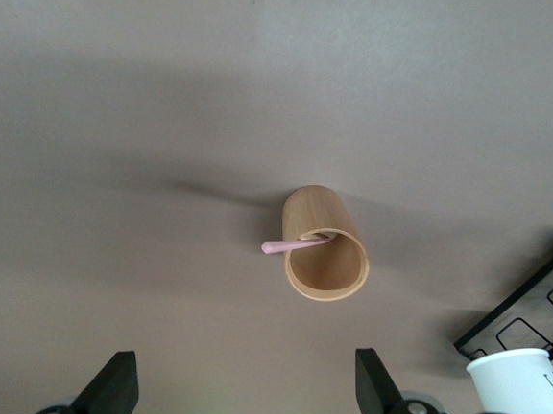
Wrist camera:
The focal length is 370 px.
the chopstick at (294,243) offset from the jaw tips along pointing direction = 18.3 cm
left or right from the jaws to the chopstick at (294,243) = right
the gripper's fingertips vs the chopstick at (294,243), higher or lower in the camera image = lower
